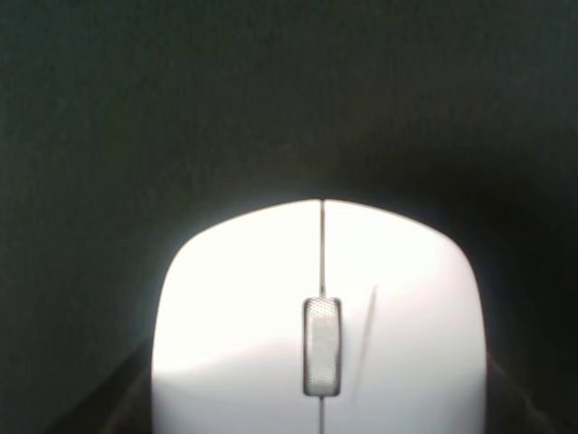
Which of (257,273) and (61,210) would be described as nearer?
(257,273)

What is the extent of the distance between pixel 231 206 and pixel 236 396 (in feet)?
0.166

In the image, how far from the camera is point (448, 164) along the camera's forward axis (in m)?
0.130

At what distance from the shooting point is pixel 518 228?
0.135 m

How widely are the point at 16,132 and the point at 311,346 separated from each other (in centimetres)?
8.0

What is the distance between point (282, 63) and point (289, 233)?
45 mm

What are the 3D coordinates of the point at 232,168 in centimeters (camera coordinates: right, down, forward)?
(-1.3, -1.1, 12.6)

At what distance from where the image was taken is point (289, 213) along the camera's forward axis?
0.095 m

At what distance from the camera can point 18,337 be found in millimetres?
133

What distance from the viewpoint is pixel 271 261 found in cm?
9.3

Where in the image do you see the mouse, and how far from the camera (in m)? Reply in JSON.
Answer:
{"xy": [315, 317], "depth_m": 0.090}

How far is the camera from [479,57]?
0.404 ft

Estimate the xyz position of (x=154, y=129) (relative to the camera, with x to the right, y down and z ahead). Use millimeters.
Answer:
(-30, -19, 123)

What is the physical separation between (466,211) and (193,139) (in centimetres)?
6.6

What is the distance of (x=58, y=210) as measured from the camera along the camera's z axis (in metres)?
0.126

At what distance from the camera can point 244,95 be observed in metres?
0.122
